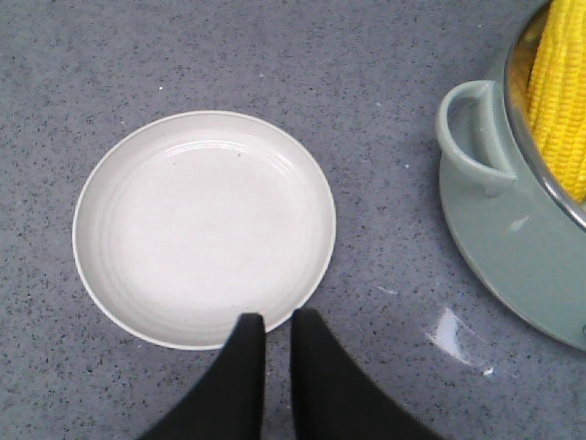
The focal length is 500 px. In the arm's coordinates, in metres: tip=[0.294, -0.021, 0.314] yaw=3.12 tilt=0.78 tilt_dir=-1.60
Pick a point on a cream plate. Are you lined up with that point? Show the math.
Cream plate: at (205, 225)
Spot straight below the gripper: (266, 399)
Error right in the picture: about -0.050 m
Error up in the picture: about 0.128 m
Picture right, in the arm's axes = (cos(yaw), sin(yaw)) = (cos(3.12), sin(3.12)) = (-1.000, 0.022)
Picture up, in the arm's axes = (-sin(yaw), cos(yaw)) = (-0.022, -1.000)
Move = error right * picture right + error up * picture up = -0.050 * (-1.000, 0.022) + 0.128 * (-0.022, -1.000) = (0.047, -0.129) m
Target = tip + move = (0.294, -0.021) + (0.047, -0.129) = (0.341, -0.150) m
Distance to move = sqrt(0.047^2 + (-0.129)^2) = 0.137 m
Lined up (within 0.02 m)? 0.137 >= 0.02, so no
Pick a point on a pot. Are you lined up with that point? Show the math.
Pot: at (535, 245)
Spot straight below the gripper: (266, 399)
Error right in the picture: about 0.155 m
Error up in the picture: about 0.080 m
Picture right, in the arm's axes = (cos(yaw), sin(yaw)) = (cos(3.12), sin(3.12)) = (-1.000, 0.022)
Picture up, in the arm's axes = (-sin(yaw), cos(yaw)) = (-0.022, -1.000)
Move = error right * picture right + error up * picture up = 0.155 * (-1.000, 0.022) + 0.080 * (-0.022, -1.000) = (-0.157, -0.077) m
Target = tip + move = (0.294, -0.021) + (-0.157, -0.077) = (0.137, -0.098) m
Distance to move = sqrt((-0.157)^2 + (-0.077)^2) = 0.175 m
Lined up (within 0.02 m)? 0.175 >= 0.02, so no
